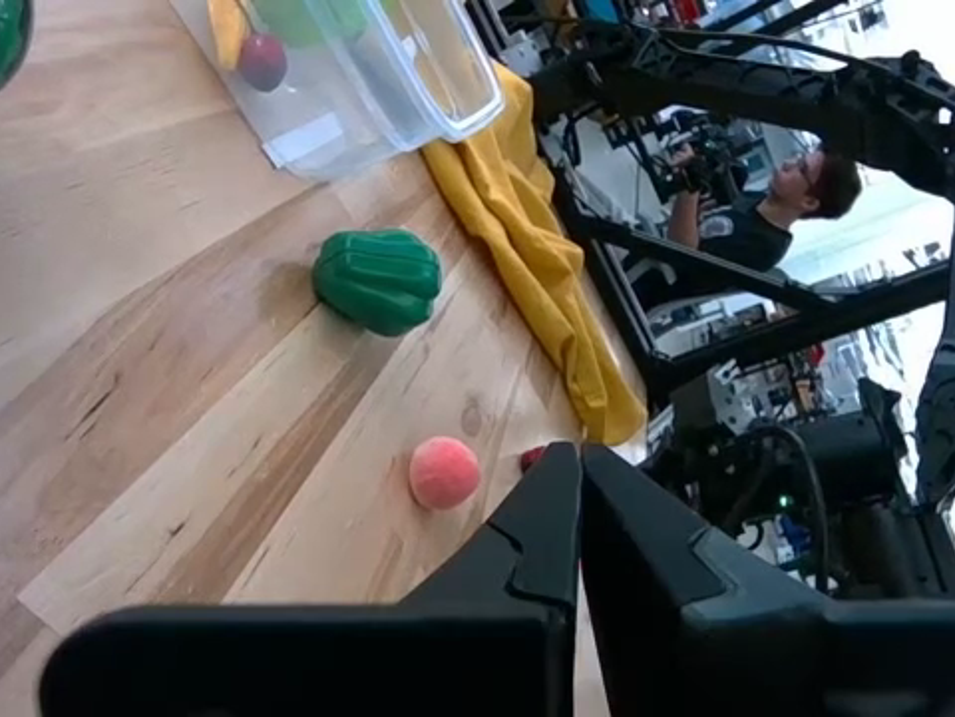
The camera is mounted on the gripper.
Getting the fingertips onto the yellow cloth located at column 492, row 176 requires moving four centimetres to the left, two centimetres up and forty-three centimetres forward.
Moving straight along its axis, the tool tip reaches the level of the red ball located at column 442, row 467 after seventeen centimetres.
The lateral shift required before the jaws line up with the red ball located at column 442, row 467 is five centimetres to the left.
